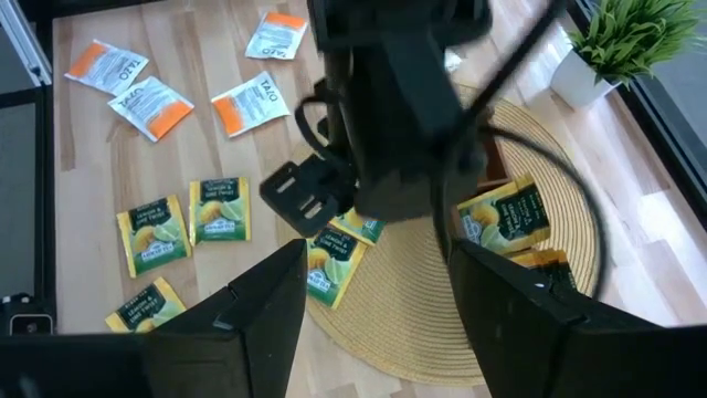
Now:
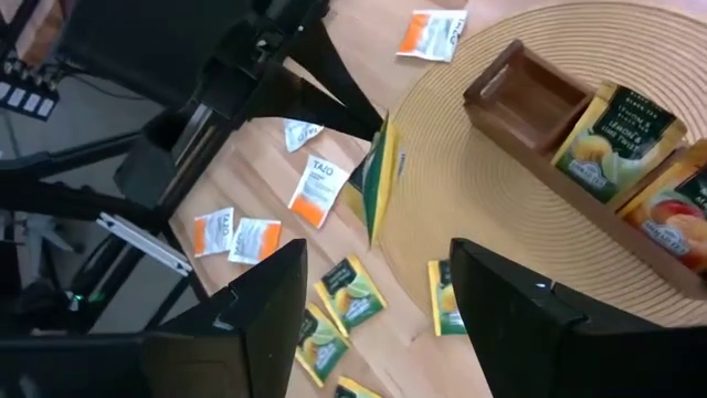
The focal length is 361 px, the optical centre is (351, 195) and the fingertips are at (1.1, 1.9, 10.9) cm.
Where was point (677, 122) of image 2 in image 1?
[548, 228]
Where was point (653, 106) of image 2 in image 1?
[541, 210]
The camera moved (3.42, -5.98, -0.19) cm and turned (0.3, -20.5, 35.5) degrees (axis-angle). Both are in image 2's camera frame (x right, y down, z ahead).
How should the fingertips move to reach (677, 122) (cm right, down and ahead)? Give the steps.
Match in image 1: (548, 228)
Lens distortion: small
Without the rotation = (548, 228) rotated by (-0.3, 20.5, -35.5) degrees = (733, 33)
Disparity in y = 33 − 122 = -89 px
Pixels from centre = 33 − 195 = -162 px
Depth = (focal length × move down − pixels from centre × move ahead) ÷ disparity = (361 × (-5.98) − (-162) × (-0.19)) ÷ (-89) = (-2158.78 − 30.78) ÷ (-89) = -2189.56 ÷ (-89) = 24.6 cm
Right of the camera ≈ 22.5 cm
Down from the camera ≈ -5.0 cm
From the fingertips = (right, down, depth) − fingertips = (22.5, -5.0, 24.6) − (1.1, 1.9, 10.9) = (21.4, -6.9, 13.7) cm
Would closing now pinch that exact spot? no
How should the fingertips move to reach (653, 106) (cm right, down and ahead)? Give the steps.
Match in image 1: (541, 210)
Lens distortion: small
Without the rotation = (541, 210) rotated by (-0.3, 20.5, -35.5) degrees = (706, 21)
Disparity in y = 21 − 106 = -85 px
Pixels from centre = 21 − 195 = -174 px
Depth = (focal length × move down − pixels from centre × move ahead) ÷ disparity = (361 × (-5.98) − (-174) × (-0.19)) ÷ (-85) = (-2158.78 − 33.06) ÷ (-85) = -2191.84 ÷ (-85) = 25.8 cm
Right of the camera ≈ 21.9 cm
Down from the camera ≈ -6.4 cm
From the fingertips = (right, down, depth) − fingertips = (21.9, -6.4, 25.8) − (1.1, 1.9, 10.9) = (20.8, -8.3, 14.9) cm
Would closing now pinch that exact spot? no
